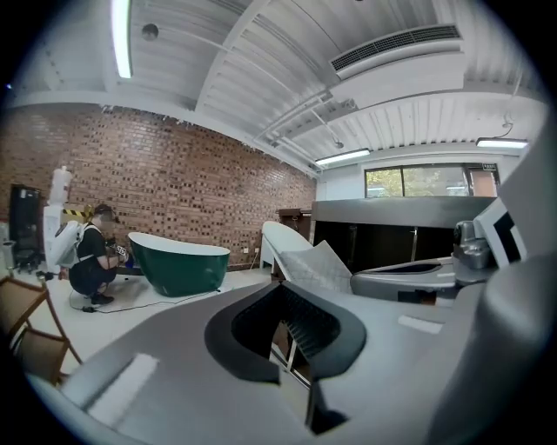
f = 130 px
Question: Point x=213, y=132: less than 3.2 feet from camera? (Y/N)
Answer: N

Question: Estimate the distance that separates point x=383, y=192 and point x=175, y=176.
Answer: 14.6 feet

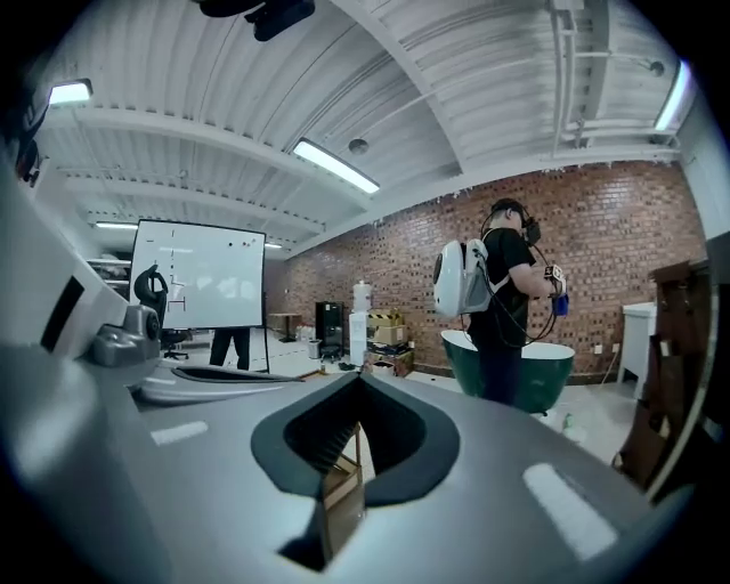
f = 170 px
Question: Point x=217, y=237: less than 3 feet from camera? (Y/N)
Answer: N

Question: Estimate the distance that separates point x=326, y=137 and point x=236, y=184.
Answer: 5.5 feet

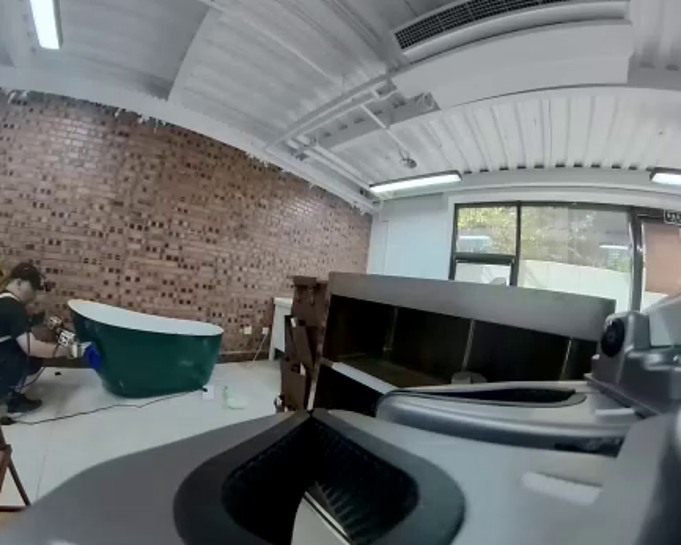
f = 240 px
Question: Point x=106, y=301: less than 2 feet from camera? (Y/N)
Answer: N

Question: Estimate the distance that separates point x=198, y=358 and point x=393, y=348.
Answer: 5.1 feet

